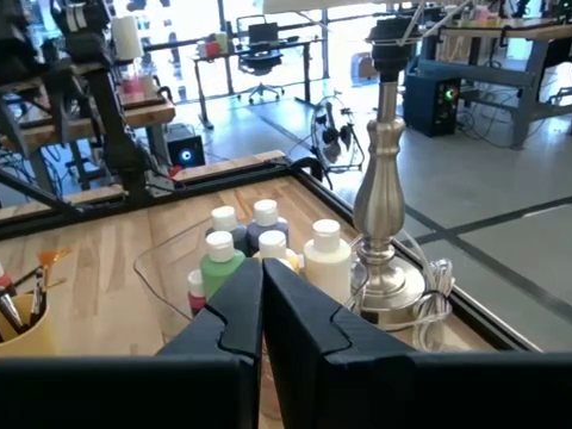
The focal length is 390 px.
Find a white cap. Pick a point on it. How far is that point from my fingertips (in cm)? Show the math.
Where the fingertips would meet: pixel (268, 280), depth ≈ 10.9 cm
White cap: pixel (218, 240), depth ≈ 39.5 cm
Ahead = object depth − fingertip depth = 39.5 − 10.9 = 28.6 cm
Right of the fingertips ≈ -2.3 cm
Down from the fingertips ≈ 0.8 cm
Total distance = √(ahead² + right² + down²) = √(28.6² + (-2.3)² + 0.8²) = 28.7 cm
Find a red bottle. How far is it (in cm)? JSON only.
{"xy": [194, 298], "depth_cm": 45.7}
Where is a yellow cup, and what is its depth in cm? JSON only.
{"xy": [33, 343], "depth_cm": 40.5}
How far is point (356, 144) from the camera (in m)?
2.67
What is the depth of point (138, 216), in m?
0.84
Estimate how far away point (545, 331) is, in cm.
142.4
